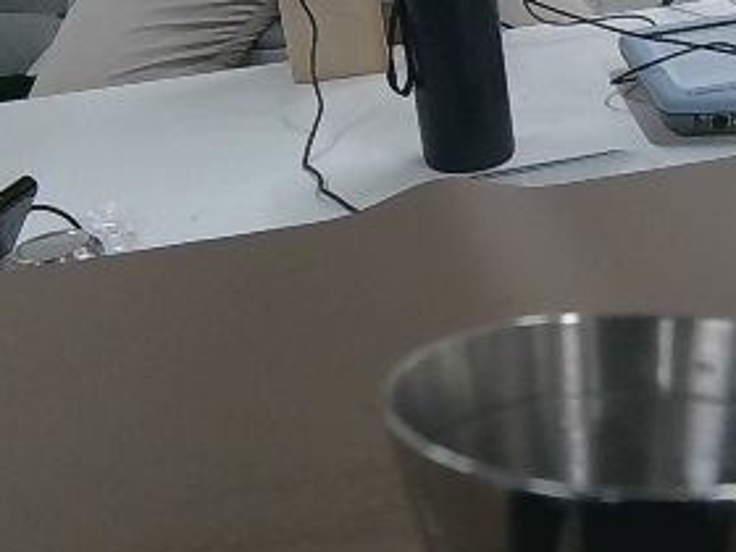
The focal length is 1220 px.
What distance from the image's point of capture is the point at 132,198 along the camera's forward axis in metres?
0.97

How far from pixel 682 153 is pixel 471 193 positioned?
34.9cm

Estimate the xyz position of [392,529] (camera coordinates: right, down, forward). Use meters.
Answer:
(0.008, 0.075, 0.376)

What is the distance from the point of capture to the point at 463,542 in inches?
8.19

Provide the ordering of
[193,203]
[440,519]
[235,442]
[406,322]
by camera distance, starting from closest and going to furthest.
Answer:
[440,519], [235,442], [406,322], [193,203]

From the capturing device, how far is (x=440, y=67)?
88.1cm

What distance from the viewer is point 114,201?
966mm

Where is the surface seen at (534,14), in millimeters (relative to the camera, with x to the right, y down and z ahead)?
(179, -283, 1298)

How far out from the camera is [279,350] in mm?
487

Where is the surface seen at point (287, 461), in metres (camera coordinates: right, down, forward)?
(-0.026, 0.061, 0.419)

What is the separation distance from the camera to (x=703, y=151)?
2.858ft

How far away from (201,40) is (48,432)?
1.01 m

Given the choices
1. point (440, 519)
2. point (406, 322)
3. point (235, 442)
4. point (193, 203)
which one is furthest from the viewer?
point (193, 203)

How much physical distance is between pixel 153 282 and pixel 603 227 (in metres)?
0.20

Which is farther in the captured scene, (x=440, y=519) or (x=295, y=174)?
(x=295, y=174)

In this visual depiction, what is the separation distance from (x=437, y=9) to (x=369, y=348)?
1.454 feet

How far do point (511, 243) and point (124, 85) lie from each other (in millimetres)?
803

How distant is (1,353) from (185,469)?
0.447ft

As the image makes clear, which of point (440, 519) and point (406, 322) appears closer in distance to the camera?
point (440, 519)

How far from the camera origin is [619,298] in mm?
480

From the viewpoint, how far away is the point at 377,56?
3.821 feet

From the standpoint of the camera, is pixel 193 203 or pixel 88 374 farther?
pixel 193 203

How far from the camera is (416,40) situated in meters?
0.88
